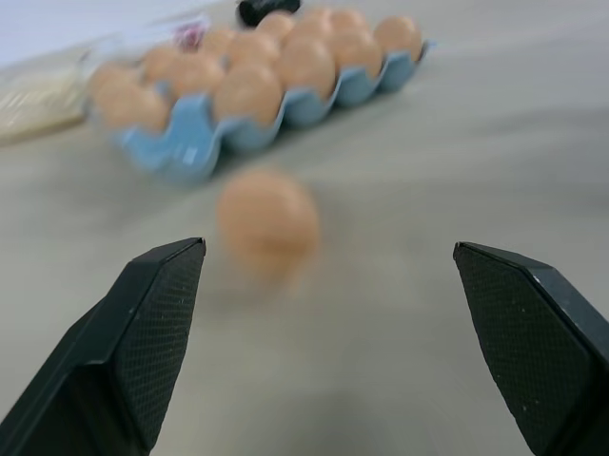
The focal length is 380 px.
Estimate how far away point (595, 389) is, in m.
0.058
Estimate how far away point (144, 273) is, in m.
0.072
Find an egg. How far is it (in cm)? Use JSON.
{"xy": [250, 92], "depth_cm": 20.4}
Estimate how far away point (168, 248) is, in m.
0.090
